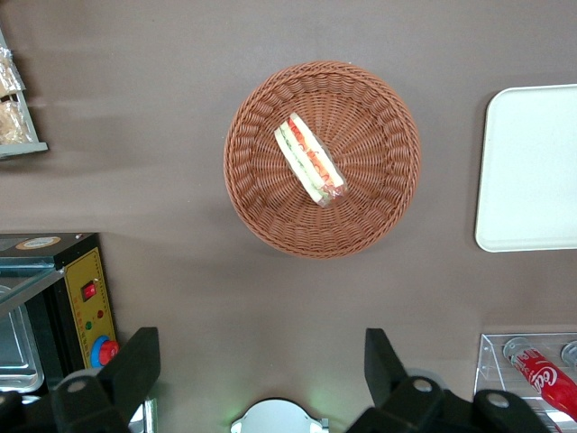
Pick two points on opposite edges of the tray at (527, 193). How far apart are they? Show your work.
True size ≈ 26.8 cm
Edges: (526, 87), (526, 250)
Apparent size = 250 - 87 = 163 px
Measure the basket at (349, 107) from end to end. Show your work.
True size ≈ 29.1 cm
Edges: (322, 61), (322, 258)
Apparent size = 258 - 61 = 197 px
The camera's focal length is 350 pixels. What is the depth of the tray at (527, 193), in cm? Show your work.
Depth = focal length × true size / apparent size = 350 × 26.8 / 163 = 57.5 cm
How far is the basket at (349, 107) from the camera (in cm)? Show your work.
Depth = focal length × true size / apparent size = 350 × 29.1 / 197 = 51.7 cm
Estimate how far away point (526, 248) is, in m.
0.601
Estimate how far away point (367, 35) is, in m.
0.522
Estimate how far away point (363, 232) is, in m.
0.568
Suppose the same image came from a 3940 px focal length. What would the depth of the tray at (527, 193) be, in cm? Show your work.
Depth = focal length × true size / apparent size = 3940 × 26.8 / 163 = 647.8 cm
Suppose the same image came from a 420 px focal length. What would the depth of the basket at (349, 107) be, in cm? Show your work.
Depth = focal length × true size / apparent size = 420 × 29.1 / 197 = 62.0 cm
